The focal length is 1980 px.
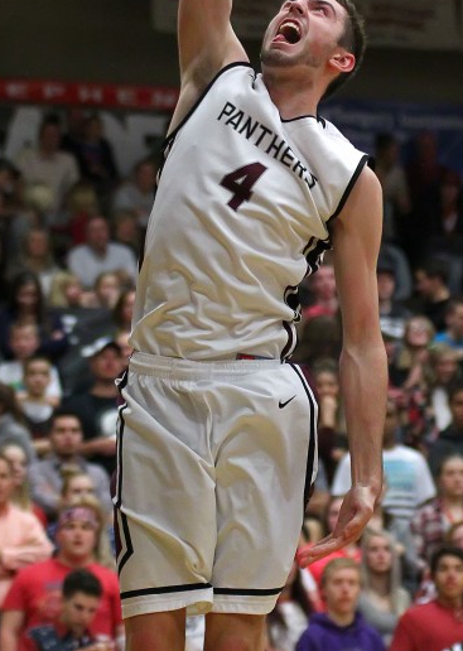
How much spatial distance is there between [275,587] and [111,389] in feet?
23.3

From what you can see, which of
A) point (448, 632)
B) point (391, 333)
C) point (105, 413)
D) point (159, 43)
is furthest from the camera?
point (159, 43)

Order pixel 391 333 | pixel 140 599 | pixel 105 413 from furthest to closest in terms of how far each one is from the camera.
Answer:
pixel 391 333
pixel 105 413
pixel 140 599

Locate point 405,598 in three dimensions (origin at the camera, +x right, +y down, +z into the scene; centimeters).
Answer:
(96, 150, 1092)

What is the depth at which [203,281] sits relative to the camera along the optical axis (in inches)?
202

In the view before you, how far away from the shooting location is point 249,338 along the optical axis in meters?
5.18

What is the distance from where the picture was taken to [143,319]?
5229 mm

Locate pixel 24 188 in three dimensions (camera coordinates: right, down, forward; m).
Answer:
(-1.68, -1.11, 16.14)

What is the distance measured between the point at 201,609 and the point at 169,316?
0.76 m

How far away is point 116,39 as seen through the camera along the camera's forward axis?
20.4m

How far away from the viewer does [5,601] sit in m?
10.0

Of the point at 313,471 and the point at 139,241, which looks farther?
the point at 139,241

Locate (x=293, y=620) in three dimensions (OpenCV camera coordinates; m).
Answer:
(0.32, 1.54, 10.43)

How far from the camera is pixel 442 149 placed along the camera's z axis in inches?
790

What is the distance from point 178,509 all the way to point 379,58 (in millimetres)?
16284

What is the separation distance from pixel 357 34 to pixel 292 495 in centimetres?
131

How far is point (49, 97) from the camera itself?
18.9 m

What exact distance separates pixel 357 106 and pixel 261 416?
49.2 ft

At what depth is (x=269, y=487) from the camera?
5101mm

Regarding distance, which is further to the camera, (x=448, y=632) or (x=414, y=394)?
(x=414, y=394)

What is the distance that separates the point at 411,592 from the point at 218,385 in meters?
6.26

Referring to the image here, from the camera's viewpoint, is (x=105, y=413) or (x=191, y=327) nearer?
(x=191, y=327)

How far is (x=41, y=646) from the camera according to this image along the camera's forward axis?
972 cm
